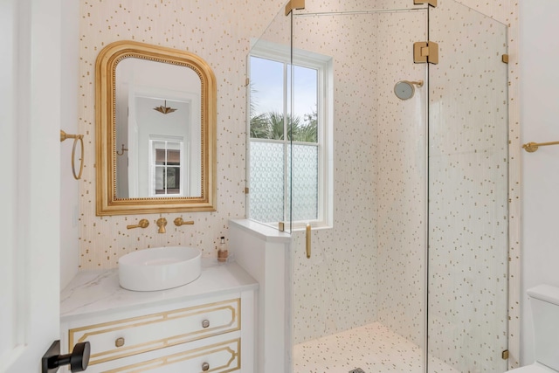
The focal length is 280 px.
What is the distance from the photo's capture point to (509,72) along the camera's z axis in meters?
1.60

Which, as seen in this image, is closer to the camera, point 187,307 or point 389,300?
point 187,307

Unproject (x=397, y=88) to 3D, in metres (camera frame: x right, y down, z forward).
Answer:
(0.76, -0.63, 1.78)

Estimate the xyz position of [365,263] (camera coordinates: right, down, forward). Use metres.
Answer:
(0.61, 0.54, 1.96)

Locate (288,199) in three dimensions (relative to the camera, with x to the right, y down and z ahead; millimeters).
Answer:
(55, 78, 1658)

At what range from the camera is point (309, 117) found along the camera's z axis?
5.83 ft

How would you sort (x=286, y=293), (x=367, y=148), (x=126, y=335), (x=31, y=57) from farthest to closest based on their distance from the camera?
(x=367, y=148)
(x=286, y=293)
(x=126, y=335)
(x=31, y=57)

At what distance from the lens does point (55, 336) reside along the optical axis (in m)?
0.59

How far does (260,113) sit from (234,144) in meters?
0.30

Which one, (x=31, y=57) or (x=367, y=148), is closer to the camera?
(x=31, y=57)

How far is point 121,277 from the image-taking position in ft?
4.54

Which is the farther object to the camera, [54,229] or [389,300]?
[389,300]

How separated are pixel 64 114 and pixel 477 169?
226 cm

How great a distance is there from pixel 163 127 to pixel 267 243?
1049mm

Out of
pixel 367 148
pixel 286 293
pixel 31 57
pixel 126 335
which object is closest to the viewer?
pixel 31 57

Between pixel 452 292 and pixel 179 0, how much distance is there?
2.52 m

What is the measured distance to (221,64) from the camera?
1988mm

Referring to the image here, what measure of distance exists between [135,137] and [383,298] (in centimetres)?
197

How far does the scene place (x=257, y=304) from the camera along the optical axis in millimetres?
1512

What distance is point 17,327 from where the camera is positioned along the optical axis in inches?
19.0

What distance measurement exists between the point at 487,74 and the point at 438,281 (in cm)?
123

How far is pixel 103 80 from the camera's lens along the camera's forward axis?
5.44 ft

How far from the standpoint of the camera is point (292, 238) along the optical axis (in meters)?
1.54
